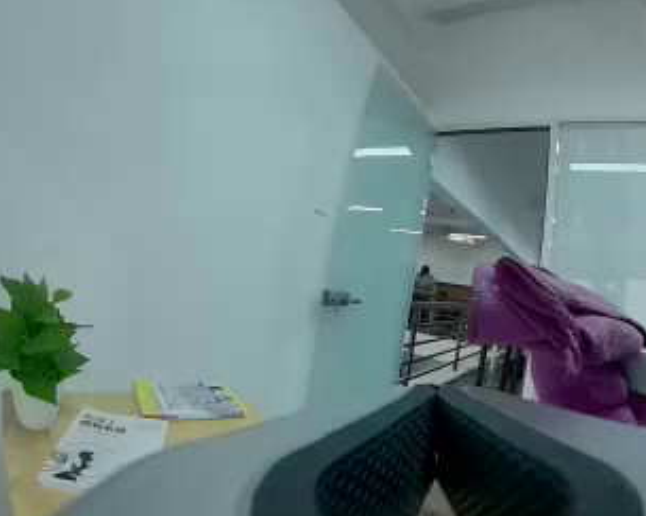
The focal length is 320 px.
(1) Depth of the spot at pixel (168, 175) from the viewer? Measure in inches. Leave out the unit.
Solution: 45.9
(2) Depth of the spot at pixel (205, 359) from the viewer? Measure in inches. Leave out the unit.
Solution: 52.5
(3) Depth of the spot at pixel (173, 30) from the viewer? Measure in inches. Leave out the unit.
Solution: 41.0
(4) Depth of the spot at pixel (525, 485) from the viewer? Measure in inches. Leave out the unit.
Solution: 2.2
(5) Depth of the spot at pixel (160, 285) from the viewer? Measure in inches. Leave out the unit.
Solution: 47.2
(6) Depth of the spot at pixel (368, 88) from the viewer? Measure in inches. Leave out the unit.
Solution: 72.0
